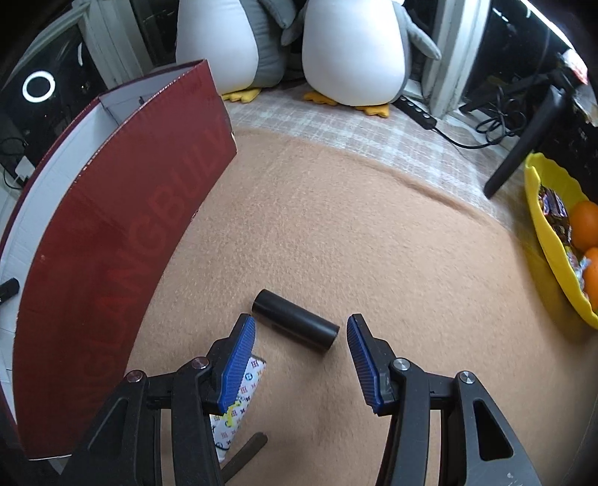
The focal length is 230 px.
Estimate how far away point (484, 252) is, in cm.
15.1
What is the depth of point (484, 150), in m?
0.200
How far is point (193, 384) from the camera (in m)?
0.063
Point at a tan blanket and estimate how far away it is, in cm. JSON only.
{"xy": [373, 232], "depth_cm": 16.2}
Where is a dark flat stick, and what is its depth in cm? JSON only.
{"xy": [246, 452], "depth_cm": 10.7}
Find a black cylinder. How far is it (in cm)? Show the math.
Pixel: (295, 325)
Endpoints: (254, 300), (333, 340)
Size in pixels = √((333 - 254)² + (340 - 300)²) = 89 px
Physical size ≈ 5.2 cm
Depth = focal length × physical size / size in pixels = 230 × 5.2 / 89 = 13.4 cm
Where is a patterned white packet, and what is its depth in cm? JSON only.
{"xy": [245, 400], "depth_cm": 11.5}
